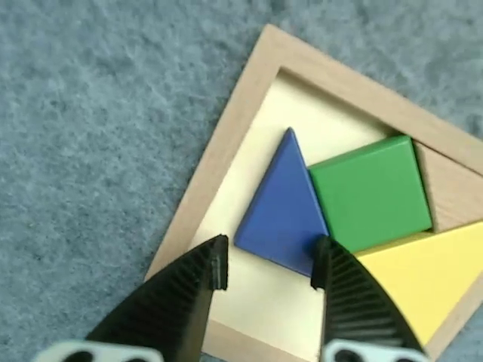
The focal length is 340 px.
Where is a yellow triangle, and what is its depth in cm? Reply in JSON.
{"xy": [410, 276], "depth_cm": 12.6}
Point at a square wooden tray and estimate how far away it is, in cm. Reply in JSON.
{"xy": [219, 156], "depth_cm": 11.6}
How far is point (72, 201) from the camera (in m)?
0.130
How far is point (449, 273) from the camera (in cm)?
12.5
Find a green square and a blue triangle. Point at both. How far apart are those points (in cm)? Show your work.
Green square: at (370, 193), depth: about 11.6 cm
Blue triangle: at (282, 210), depth: about 12.1 cm
Gap in the image plane: about 3.0 cm
Depth gap = 12.1 - 11.6 = 0.5 cm
Total distance = sqrt(gap in the image plane^2 + depth gap^2) = sqrt(3.0^2 + 0.5^2) = 3.0 cm
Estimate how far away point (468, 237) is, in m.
0.121
